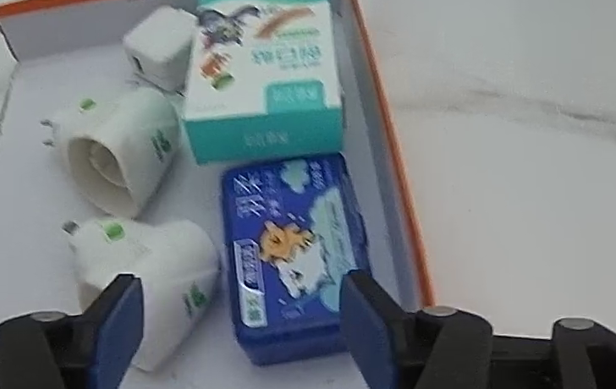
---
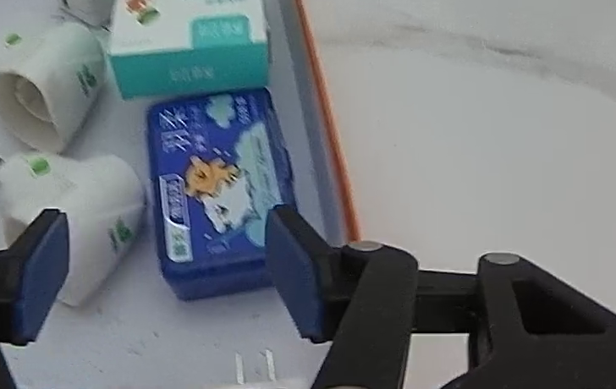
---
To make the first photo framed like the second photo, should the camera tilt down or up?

Down.

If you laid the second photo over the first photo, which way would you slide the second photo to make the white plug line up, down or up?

Down.

